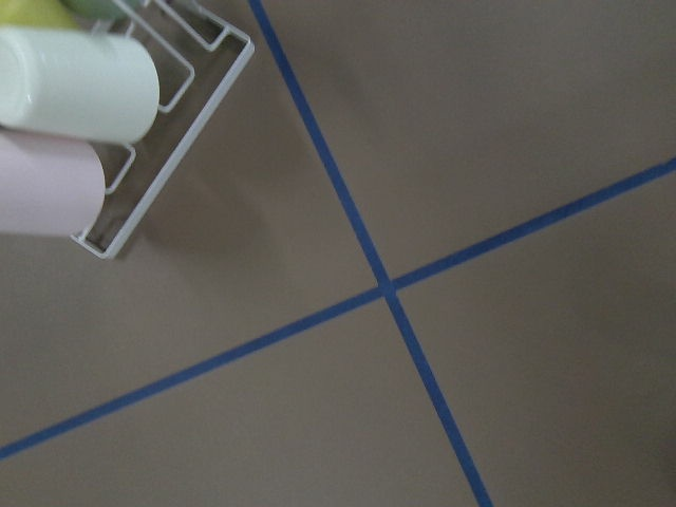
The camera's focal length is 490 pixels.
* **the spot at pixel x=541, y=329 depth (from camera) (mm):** 389
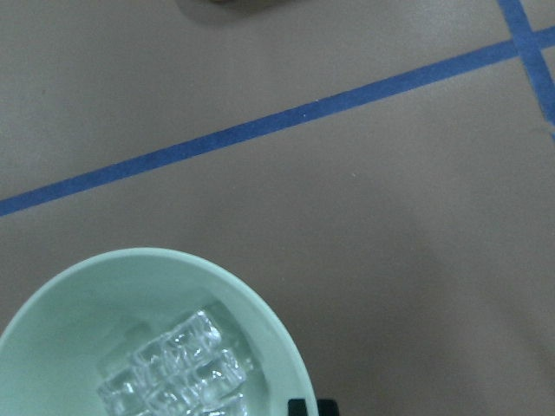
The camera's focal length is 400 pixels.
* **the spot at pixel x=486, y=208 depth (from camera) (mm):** 191
